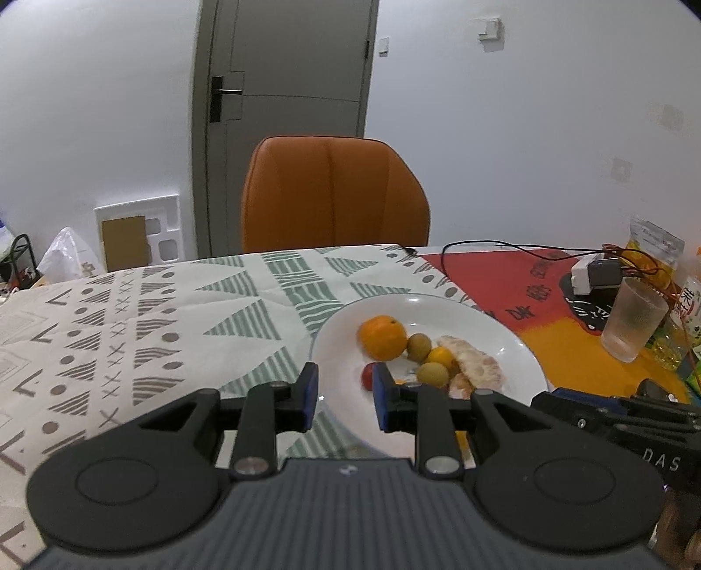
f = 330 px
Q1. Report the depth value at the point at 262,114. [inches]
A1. Approximately 53.8 in.

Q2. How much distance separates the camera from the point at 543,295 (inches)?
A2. Approximately 18.6 in.

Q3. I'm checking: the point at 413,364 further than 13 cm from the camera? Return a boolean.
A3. True

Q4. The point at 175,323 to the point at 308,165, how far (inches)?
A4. Approximately 20.1 in.

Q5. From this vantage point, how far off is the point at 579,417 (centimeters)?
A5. Approximately 13.1 cm.

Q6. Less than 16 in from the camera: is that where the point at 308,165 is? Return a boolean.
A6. False

